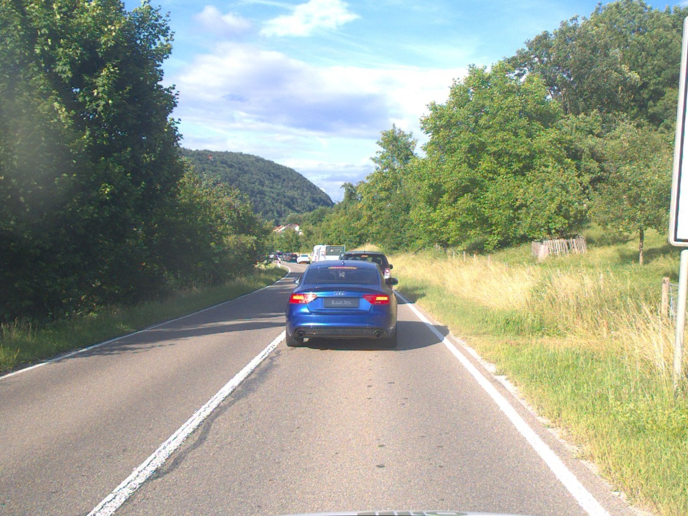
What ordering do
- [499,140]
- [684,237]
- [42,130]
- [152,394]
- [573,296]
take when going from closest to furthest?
[684,237] → [152,394] → [42,130] → [573,296] → [499,140]

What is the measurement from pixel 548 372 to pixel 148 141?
37.6 ft

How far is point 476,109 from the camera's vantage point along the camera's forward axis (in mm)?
43389

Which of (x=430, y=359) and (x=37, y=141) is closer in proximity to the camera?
(x=430, y=359)

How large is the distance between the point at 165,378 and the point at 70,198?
6622 millimetres

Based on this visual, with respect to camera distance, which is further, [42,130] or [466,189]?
[466,189]

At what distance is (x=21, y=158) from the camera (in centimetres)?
1181

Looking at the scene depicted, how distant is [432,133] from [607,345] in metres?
35.5

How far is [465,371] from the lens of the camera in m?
9.09

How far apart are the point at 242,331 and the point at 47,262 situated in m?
3.91

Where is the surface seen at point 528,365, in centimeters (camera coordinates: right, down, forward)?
(239, 133, 891)

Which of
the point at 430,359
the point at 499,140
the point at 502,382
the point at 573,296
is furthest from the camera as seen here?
the point at 499,140

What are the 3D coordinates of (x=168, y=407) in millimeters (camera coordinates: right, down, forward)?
(-1743, 1418, 7003)

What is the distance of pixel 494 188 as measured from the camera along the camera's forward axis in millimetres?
41698

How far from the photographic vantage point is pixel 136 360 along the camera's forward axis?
32.4 ft

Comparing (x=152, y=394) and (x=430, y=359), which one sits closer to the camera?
(x=152, y=394)

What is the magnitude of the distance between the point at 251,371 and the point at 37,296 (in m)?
7.37

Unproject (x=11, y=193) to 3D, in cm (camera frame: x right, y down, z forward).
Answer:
(-571, -105, 1219)

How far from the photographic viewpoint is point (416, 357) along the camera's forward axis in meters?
10.3

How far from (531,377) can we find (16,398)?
576 cm

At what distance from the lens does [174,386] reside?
8.06 meters

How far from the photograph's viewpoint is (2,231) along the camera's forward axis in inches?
467

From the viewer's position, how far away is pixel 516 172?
44024 mm
